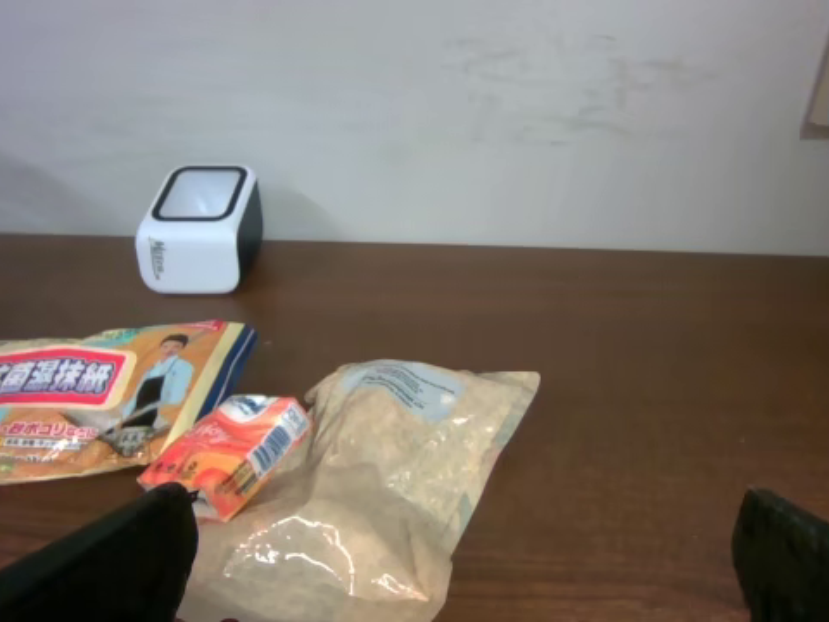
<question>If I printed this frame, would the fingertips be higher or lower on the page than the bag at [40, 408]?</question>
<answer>lower</answer>
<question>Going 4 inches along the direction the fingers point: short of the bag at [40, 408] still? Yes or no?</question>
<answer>yes</answer>
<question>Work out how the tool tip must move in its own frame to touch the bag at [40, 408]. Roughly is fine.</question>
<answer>left 10 inches, down 5 inches, forward 8 inches</answer>
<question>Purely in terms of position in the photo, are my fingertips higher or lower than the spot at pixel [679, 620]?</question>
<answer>higher</answer>
